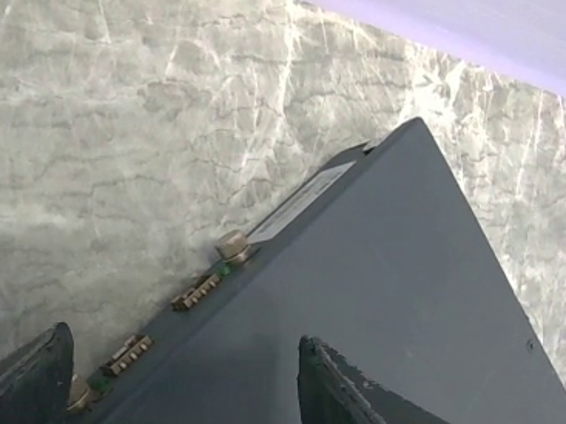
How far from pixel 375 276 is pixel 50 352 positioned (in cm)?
10.9

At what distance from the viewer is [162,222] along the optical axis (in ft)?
0.659

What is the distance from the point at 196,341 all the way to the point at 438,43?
211 millimetres

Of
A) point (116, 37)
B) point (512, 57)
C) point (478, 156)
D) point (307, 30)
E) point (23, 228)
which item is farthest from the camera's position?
point (512, 57)

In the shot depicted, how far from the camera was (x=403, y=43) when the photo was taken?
0.957 ft

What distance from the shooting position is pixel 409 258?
208mm

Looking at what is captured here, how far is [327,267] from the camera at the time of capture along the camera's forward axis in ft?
0.610

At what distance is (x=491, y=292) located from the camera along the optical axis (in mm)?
231

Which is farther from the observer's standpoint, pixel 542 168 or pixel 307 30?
pixel 542 168

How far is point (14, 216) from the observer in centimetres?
17.1

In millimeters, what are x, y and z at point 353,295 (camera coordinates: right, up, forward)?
(22, -26, 190)

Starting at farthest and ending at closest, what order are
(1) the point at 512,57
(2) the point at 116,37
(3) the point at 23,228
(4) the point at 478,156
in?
1. (1) the point at 512,57
2. (4) the point at 478,156
3. (2) the point at 116,37
4. (3) the point at 23,228

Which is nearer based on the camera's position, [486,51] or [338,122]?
[338,122]

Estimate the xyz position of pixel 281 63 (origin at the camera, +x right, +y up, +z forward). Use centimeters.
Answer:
(-0.1, 5.7, 24.5)

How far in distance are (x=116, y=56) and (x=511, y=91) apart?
0.222 metres

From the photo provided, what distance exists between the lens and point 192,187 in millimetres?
210

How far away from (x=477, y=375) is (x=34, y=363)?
161 mm

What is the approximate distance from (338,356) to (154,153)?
10.6 cm

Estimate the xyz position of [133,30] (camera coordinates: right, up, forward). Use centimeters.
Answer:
(-5.1, 6.1, 20.6)

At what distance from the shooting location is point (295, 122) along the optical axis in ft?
0.801

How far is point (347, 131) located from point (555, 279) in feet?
0.522

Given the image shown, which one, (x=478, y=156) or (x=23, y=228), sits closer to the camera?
(x=23, y=228)

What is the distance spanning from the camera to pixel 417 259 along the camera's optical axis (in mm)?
209
